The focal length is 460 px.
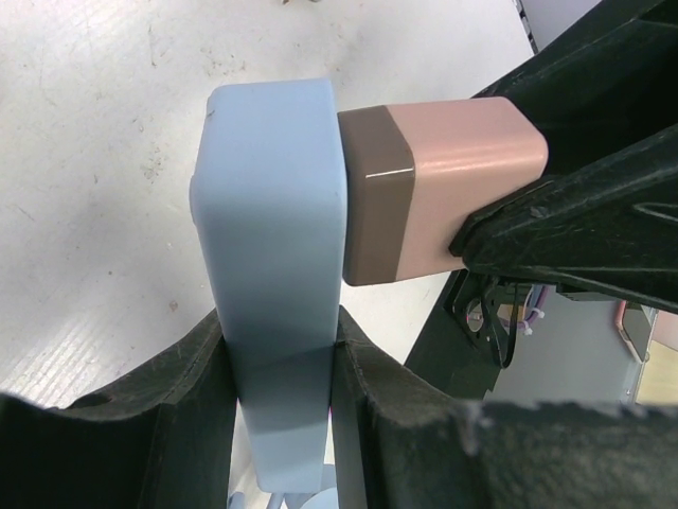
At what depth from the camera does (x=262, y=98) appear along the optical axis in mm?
92

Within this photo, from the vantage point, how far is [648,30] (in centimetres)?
12.0

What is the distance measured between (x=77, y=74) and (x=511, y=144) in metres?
0.209

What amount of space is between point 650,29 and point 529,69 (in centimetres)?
2.9

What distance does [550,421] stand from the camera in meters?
0.035

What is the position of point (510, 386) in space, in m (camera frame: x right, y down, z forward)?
(0.187, 0.145, 0.517)

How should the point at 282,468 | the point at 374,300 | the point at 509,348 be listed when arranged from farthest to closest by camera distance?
the point at 509,348
the point at 374,300
the point at 282,468

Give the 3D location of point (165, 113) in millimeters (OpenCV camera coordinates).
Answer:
(-95, -77, 245)

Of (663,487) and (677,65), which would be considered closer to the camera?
(663,487)

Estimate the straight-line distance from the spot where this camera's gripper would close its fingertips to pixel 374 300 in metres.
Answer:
0.220

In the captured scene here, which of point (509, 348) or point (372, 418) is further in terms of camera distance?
point (509, 348)

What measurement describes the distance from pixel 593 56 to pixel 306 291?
9.5 centimetres

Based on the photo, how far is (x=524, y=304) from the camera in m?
0.529

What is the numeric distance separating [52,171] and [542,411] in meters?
0.233

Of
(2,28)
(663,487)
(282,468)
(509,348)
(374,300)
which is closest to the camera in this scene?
(663,487)

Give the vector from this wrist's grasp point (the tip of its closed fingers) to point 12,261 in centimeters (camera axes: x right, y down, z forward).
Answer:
(-13.0, -1.6, 4.6)

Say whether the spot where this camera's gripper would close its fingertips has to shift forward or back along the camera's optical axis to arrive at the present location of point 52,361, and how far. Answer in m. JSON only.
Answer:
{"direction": "forward", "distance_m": 0.058}

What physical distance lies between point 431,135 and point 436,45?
36.2cm

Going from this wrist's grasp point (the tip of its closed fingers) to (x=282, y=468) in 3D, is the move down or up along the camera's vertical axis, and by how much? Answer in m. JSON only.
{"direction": "down", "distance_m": 0.058}

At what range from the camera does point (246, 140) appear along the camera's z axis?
84mm

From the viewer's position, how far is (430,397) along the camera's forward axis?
7.9cm

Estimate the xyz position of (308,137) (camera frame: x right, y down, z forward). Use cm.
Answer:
(-0.6, -2.2, 8.6)

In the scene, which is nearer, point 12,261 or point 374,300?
point 12,261

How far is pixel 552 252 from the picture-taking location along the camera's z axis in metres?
0.112

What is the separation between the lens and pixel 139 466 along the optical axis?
5.1cm

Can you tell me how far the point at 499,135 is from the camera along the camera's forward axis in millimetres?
103

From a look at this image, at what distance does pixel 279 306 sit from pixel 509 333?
0.458 meters
